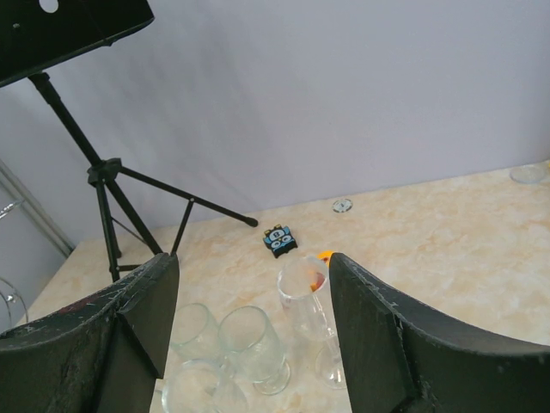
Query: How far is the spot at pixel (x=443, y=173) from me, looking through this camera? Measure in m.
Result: Approximately 0.723 m
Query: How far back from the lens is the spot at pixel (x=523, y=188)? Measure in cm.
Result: Approximately 64.3 cm
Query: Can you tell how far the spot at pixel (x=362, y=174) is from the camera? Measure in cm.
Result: Approximately 75.1 cm
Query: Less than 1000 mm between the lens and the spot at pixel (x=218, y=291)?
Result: Yep
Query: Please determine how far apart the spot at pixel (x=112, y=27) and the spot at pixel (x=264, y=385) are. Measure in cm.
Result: Approximately 50.8 cm
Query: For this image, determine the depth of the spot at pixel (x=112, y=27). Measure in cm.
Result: Approximately 47.0 cm
